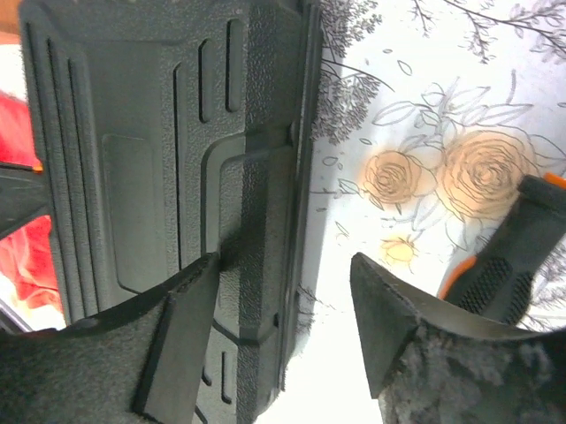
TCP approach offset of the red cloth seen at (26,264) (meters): 0.08
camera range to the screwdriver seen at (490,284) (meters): 0.13
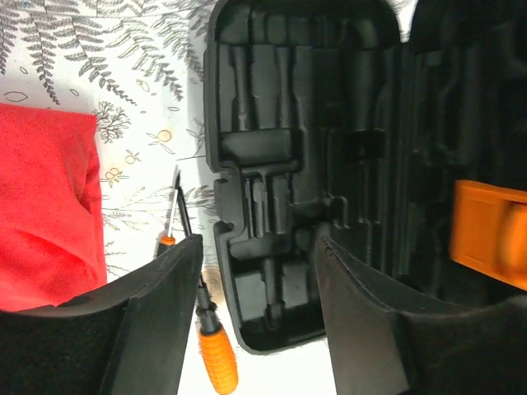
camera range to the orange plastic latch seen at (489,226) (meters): 0.13
